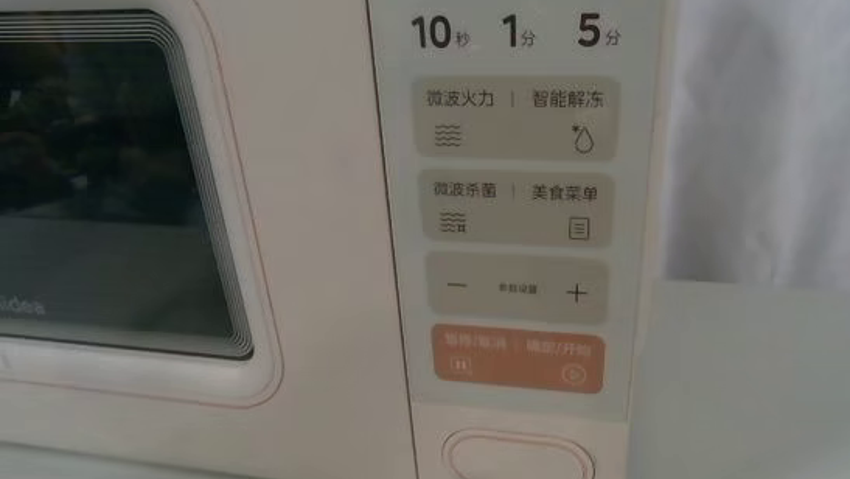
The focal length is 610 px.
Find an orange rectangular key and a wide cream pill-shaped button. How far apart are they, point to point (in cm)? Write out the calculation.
Orange rectangular key: pixel (524, 361), depth ≈ 21.0 cm
Wide cream pill-shaped button: pixel (521, 464), depth ≈ 23.2 cm
Difference in the image plane ≈ 4.1 cm
Depth difference = 23.2 - 21.0 = 2.2 cm
Total distance = sqrt(difference in the image plane^2 + depth difference^2) = sqrt(4.1^2 + 2.2^2) = 4.7 cm
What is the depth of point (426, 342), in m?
0.214
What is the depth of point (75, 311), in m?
0.252
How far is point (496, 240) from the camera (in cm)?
19.1
